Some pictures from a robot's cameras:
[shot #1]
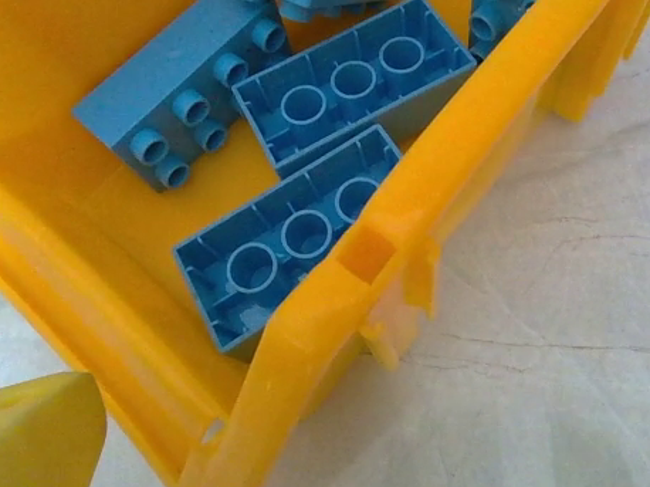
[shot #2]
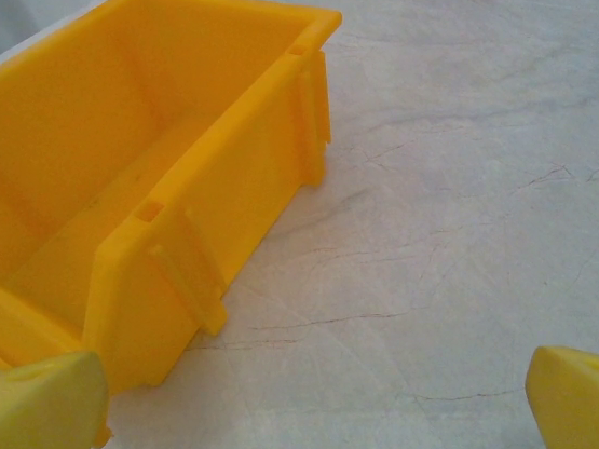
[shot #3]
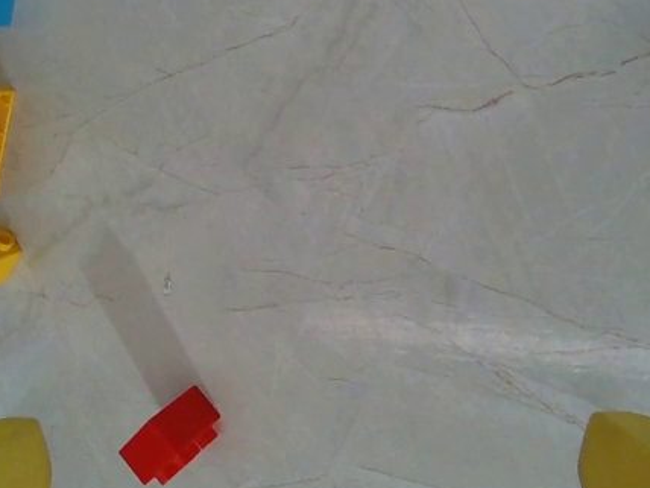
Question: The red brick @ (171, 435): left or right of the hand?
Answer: left

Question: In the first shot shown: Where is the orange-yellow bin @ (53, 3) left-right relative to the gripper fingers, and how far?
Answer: left: 8.0cm

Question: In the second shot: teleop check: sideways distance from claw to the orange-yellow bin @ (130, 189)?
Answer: left: 9.8cm

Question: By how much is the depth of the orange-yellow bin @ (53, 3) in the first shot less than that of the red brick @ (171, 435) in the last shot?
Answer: 11.5cm

